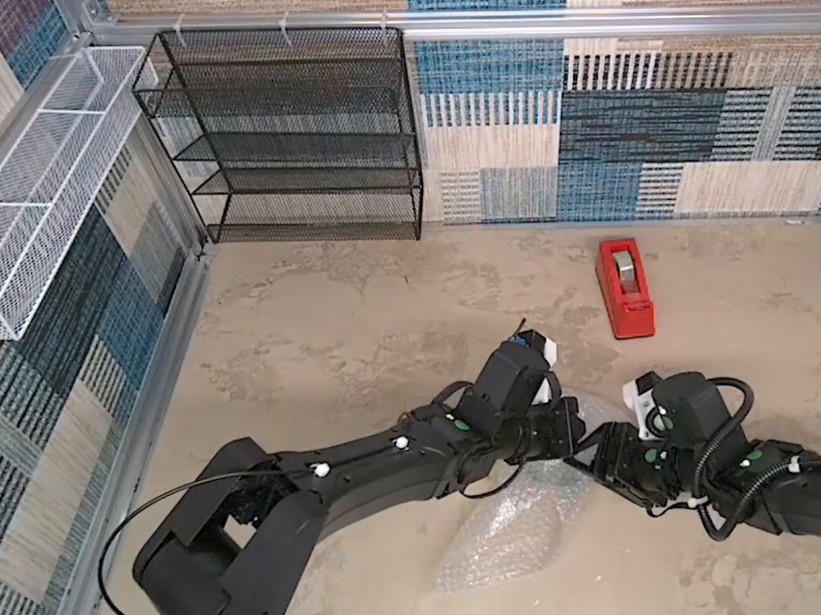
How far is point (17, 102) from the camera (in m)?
0.827
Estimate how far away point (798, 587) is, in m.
0.852
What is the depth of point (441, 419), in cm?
68.0
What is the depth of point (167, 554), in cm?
47.9
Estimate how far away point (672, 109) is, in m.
1.101
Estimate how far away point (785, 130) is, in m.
1.133
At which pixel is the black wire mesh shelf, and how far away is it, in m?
(284, 135), 1.121 m
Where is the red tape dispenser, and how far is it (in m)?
(618, 264), 1.079 m
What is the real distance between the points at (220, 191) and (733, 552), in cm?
94.7
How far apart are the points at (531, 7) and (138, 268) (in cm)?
70.7
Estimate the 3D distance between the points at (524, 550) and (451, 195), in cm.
60.8
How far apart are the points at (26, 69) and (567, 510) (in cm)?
83.3
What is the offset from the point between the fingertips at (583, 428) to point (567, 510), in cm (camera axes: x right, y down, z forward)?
-2.3, 9.0, -4.0
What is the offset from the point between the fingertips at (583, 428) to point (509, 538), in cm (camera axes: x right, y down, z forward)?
-9.3, 13.6, -0.4
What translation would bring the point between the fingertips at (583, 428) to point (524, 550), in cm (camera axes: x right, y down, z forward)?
-7.3, 14.8, -1.3
